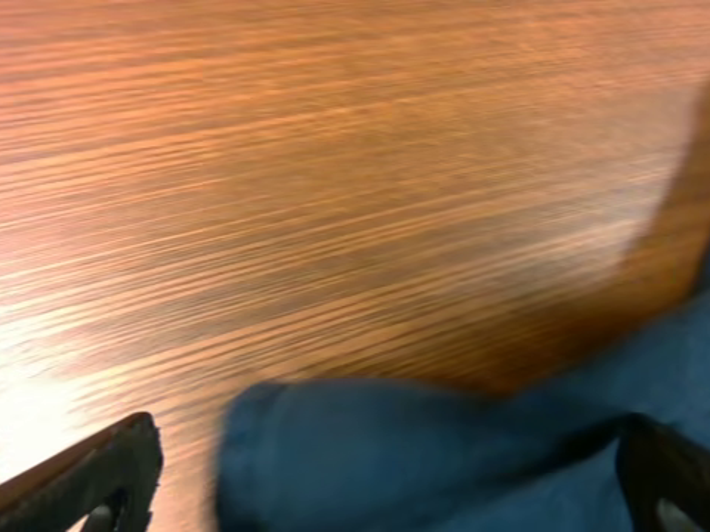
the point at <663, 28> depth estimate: 20.8cm.
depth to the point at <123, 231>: 15.4cm.
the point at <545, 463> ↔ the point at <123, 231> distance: 14.4cm.
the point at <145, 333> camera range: 14.9cm.
